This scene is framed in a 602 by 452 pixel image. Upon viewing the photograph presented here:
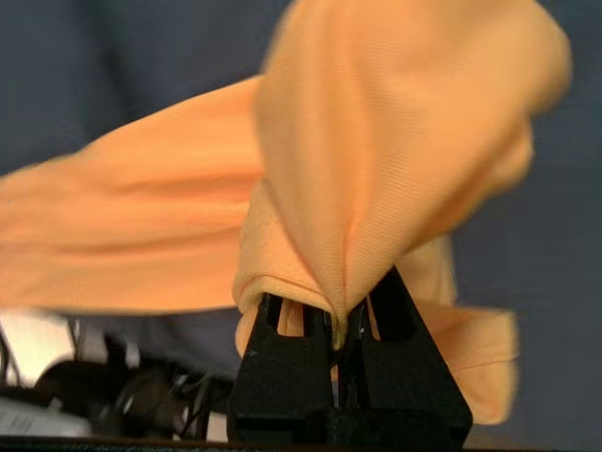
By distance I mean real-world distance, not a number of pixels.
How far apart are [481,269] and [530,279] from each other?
0.094 ft

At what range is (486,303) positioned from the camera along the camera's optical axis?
0.263m

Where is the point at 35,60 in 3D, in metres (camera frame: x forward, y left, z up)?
(0.318, 0.214, 0.133)

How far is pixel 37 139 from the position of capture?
1.084 ft

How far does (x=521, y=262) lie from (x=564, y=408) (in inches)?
4.47

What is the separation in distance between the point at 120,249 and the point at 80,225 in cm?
3.3

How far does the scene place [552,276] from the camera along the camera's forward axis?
0.247 meters

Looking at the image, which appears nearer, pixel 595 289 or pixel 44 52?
pixel 595 289

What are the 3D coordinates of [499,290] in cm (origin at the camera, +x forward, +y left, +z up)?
(25.8, -12.6, -4.1)

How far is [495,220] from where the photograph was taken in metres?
0.247

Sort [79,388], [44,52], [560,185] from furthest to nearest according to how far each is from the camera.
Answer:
[79,388], [44,52], [560,185]

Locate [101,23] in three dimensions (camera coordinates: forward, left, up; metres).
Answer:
(0.288, 0.145, 0.147)

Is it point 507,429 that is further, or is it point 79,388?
point 79,388

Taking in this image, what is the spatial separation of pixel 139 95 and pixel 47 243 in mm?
129

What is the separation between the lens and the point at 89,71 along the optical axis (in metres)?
0.305

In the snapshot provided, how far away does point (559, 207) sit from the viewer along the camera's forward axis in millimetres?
235

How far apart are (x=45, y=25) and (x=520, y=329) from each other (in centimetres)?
40.8

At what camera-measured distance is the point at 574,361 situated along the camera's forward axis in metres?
0.260

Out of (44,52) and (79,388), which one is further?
(79,388)

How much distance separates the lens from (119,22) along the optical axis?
0.281 m

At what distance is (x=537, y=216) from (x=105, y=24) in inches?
12.47

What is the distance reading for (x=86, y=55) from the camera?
0.302 m

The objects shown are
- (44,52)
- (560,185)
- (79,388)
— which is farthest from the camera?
(79,388)
